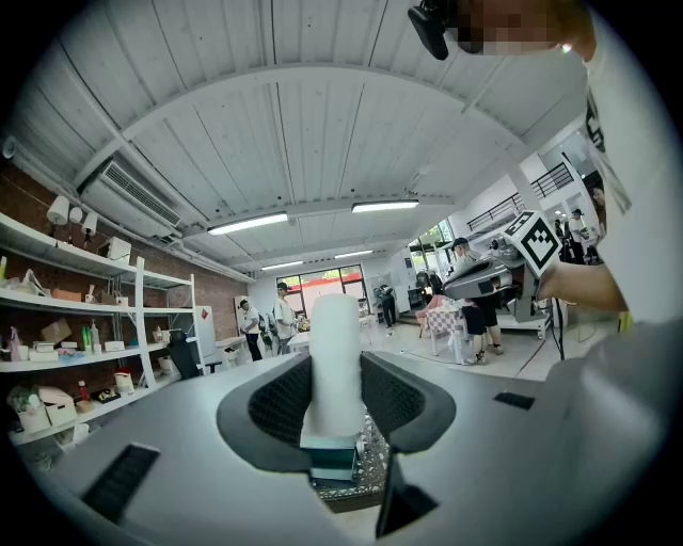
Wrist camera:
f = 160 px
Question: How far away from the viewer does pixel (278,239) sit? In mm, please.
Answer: 3566 mm.

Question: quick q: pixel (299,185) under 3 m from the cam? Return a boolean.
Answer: True

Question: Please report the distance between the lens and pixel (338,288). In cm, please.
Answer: 514.3 cm.

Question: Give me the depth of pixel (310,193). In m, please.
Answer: 2.295 m.

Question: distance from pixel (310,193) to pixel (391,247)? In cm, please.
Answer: 355.0 cm.

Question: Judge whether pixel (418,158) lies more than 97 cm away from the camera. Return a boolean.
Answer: True

